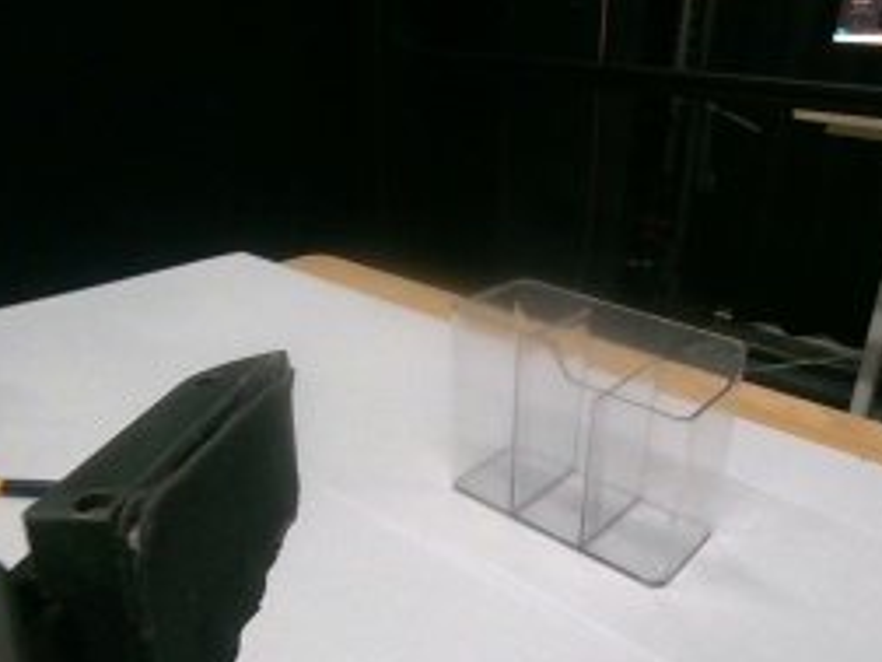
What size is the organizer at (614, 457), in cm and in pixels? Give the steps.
Physical span ≈ 12.9 cm
Opposite edges: (456, 392), (718, 470)
Span in pixels = √((718 − 456)² + (470 − 392)²) = 273 px
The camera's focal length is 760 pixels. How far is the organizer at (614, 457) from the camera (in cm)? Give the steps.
Distance = focal length × physical span / span in pixels = 760 × 12.9 / 273 = 35.9 cm
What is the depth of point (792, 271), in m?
2.193
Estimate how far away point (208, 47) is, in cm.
131.6
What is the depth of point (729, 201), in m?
2.225
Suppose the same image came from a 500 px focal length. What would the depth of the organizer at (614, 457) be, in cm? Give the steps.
Distance = focal length × physical span / span in pixels = 500 × 12.9 / 273 = 23.6 cm
